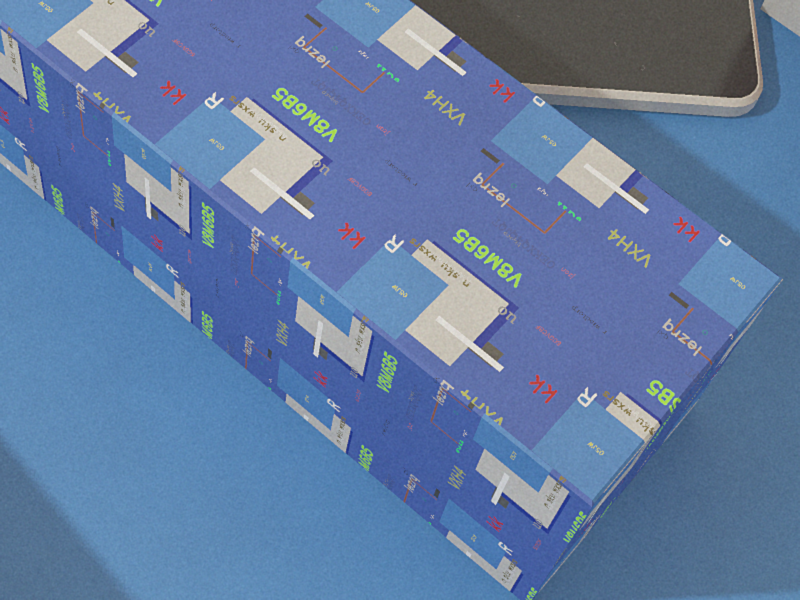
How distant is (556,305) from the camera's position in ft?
1.107

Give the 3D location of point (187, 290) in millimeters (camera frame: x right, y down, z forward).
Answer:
(-53, -2, 390)

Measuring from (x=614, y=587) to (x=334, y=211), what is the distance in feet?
0.397

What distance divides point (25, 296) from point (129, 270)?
0.027m

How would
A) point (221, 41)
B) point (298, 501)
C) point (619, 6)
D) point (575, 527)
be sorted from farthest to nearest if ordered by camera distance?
point (619, 6) > point (298, 501) > point (221, 41) > point (575, 527)

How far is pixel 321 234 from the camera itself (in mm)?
339

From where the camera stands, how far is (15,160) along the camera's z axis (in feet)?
1.349

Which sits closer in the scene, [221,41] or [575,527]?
[575,527]

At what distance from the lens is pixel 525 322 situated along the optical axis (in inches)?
13.17

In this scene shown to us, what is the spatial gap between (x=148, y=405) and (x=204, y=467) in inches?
0.86

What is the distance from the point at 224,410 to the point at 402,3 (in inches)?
4.38

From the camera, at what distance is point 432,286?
1.103ft

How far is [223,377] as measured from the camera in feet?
1.312

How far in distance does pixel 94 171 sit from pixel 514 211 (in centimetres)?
10.5

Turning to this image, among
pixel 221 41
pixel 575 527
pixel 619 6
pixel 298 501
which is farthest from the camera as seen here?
pixel 619 6

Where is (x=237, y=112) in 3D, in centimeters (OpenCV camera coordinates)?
(-3.7, -4.2, 35.1)

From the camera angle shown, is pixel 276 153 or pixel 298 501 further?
pixel 298 501

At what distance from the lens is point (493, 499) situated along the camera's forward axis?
35.0 cm

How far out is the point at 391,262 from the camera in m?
0.338

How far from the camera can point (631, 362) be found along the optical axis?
0.333 meters

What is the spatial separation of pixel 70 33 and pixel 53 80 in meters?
0.011

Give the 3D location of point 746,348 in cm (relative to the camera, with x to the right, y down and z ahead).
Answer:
(9.3, 1.3, 42.1)
